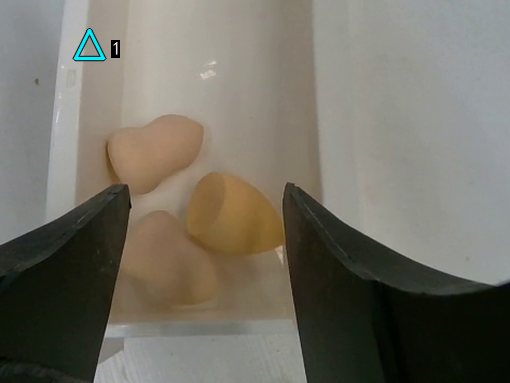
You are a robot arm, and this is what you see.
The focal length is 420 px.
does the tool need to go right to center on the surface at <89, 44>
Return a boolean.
false

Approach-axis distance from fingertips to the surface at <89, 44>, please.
0.101 m

